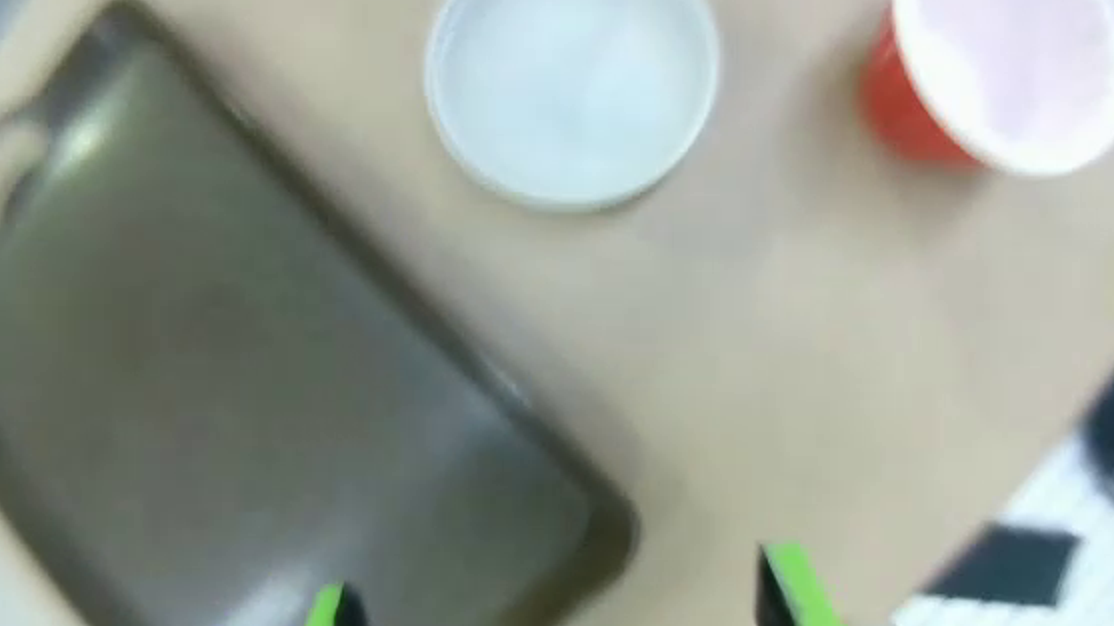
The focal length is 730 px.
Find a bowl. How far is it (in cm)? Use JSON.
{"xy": [573, 67], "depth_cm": 29.2}
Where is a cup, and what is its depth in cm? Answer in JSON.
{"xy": [1007, 37], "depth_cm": 20.5}
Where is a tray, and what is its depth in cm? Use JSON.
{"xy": [247, 387], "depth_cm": 31.7}
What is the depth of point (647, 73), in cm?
28.9
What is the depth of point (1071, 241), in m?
0.297
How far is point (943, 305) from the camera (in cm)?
30.8
